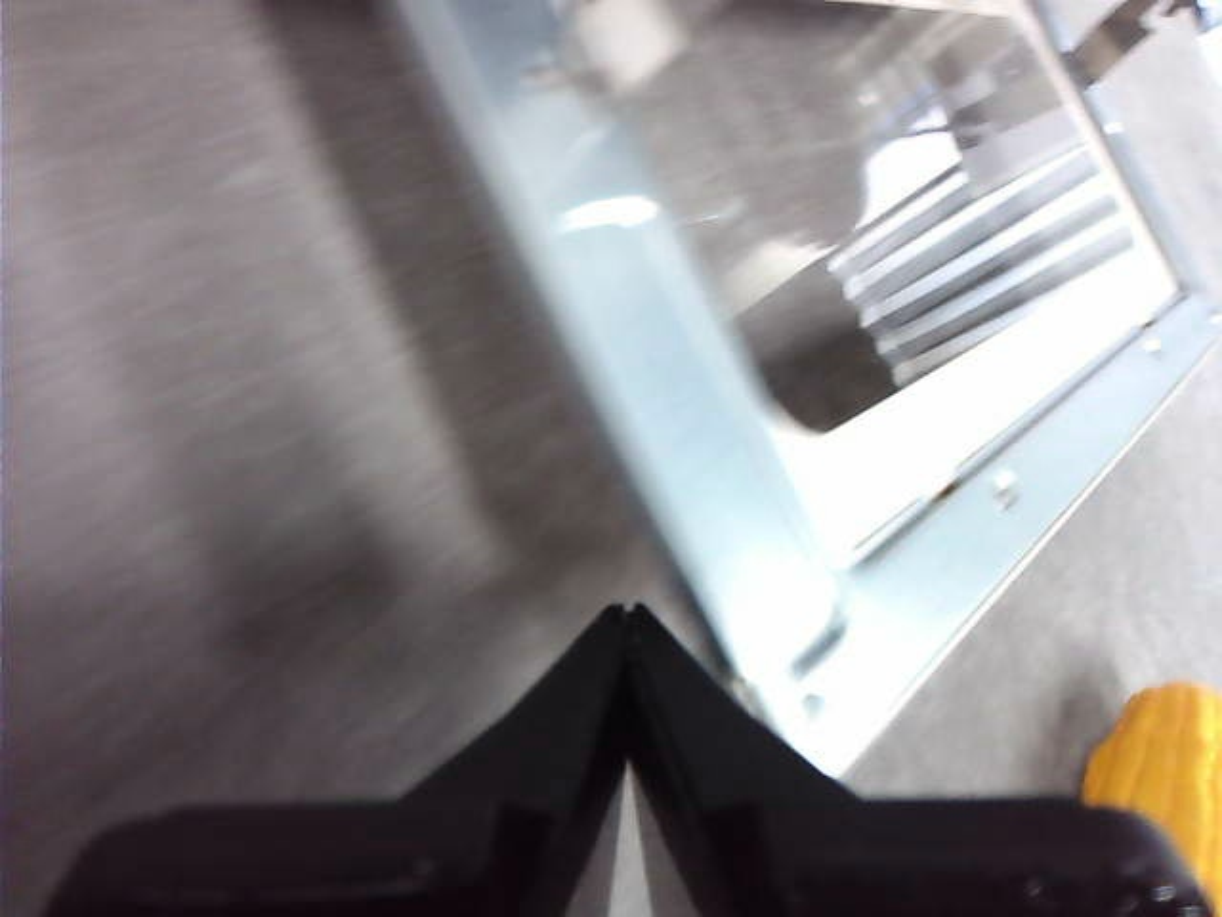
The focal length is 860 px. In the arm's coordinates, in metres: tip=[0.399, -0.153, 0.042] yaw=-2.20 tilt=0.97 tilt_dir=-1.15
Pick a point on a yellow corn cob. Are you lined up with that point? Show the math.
Yellow corn cob: at (1156, 768)
Where the gripper would land, going straight down: (632, 668)
Gap right in the picture ≈ 0.173 m
Gap up in the picture ≈ -0.004 m
Picture right, in the arm's axes = (cos(yaw), sin(yaw)) = (cos(-2.20), sin(-2.20)) = (-0.589, -0.808)
Picture up, in the arm's axes = (-sin(yaw), cos(yaw)) = (0.808, -0.589)
Move = gap right × picture right + gap up × picture up = 0.173 × (-0.589, -0.808) + (-0.004) × (0.808, -0.589) = (-0.105, -0.137) m
Target = tip + move = (0.399, -0.153) + (-0.105, -0.137) = (0.294, -0.290) m
Distance to move = √((-0.105)² + (-0.137)²) = 0.173 m
Lined up (within 0.02 m)? 0.173 ≥ 0.02, so no
